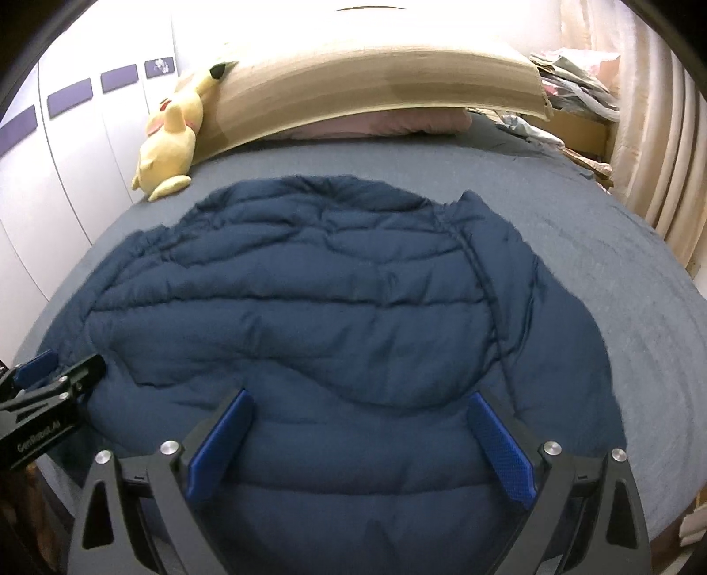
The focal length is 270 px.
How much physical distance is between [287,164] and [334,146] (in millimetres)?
150

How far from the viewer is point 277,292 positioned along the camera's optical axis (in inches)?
6.85

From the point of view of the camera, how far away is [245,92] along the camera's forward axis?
499mm

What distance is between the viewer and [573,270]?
232 mm

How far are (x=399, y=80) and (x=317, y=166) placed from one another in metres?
0.328

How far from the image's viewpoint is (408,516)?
0.321 feet

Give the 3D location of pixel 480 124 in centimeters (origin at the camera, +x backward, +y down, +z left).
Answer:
(-83.4, -75.5, -50.1)

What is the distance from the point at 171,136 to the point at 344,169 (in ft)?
1.480

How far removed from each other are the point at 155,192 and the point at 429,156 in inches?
23.88

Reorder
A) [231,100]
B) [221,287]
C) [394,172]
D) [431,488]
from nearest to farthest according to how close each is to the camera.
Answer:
1. [431,488]
2. [221,287]
3. [394,172]
4. [231,100]

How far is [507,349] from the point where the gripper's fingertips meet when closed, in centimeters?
9.5

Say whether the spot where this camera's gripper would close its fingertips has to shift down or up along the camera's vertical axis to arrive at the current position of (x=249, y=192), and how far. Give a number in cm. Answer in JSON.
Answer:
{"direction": "up", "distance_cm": 15.6}

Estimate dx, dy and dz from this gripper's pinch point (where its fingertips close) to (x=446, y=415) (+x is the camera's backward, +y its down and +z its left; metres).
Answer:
(-0.002, 0.019, -0.046)

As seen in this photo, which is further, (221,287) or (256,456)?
(221,287)

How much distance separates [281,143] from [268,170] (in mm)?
255

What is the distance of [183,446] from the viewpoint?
0.068 m

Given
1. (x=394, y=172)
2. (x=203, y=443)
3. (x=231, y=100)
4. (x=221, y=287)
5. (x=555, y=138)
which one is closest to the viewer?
(x=203, y=443)

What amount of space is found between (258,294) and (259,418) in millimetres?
83

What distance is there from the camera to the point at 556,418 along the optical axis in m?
0.114

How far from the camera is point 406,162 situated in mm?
445

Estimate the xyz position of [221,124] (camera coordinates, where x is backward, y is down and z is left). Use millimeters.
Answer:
(-556, -516, 378)

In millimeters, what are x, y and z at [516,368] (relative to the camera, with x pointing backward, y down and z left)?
(-142, 36, -96)

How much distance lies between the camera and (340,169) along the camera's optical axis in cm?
42.5

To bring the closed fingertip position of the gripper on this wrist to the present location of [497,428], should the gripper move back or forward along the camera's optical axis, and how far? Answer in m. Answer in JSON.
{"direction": "back", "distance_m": 0.045}

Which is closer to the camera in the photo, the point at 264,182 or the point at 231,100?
the point at 264,182

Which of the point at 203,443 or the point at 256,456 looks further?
the point at 256,456

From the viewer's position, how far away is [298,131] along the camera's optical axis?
2.007 feet
